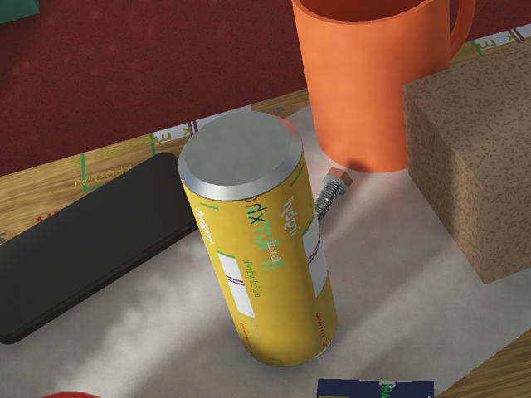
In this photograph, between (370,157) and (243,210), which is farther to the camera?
(370,157)

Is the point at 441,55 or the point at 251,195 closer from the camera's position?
the point at 251,195

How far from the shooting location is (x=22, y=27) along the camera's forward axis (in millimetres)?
2105

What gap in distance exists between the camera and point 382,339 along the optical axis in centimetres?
40.3

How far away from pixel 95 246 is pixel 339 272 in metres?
0.150

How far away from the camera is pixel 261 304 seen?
1.177 feet

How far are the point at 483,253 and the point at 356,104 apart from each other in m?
0.113

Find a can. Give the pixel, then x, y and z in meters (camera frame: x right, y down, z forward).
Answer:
(262,234), at (-0.001, 0.015, 0.324)

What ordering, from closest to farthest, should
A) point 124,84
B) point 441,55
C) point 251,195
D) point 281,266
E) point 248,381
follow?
point 251,195
point 281,266
point 248,381
point 441,55
point 124,84

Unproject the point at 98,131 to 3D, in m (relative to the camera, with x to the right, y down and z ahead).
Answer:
(-0.372, -0.151, 1.736)

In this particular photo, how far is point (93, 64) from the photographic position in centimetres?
192.2

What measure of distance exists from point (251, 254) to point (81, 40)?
1.793m

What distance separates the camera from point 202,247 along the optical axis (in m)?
0.470

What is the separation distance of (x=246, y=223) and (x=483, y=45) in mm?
311

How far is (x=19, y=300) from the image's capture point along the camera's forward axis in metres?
0.456

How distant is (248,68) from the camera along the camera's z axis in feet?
5.886

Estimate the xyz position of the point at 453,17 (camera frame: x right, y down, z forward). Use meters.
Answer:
(0.430, -0.415, 1.784)

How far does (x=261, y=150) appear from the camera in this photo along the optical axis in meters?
0.319
